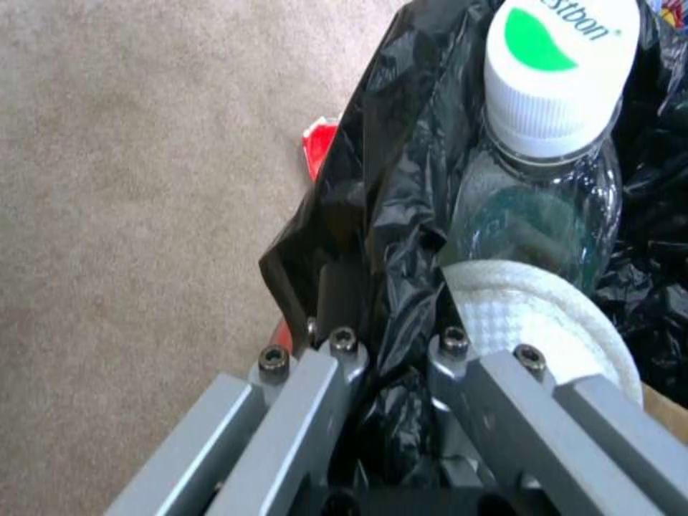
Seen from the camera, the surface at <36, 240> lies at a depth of 15.0 inches.
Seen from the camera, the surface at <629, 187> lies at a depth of 7.1 inches.
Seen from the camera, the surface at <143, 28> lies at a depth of 20.7 inches.
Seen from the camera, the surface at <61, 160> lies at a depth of 16.4 inches.
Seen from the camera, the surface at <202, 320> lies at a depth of 17.5 inches.
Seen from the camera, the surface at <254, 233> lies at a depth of 20.4 inches.
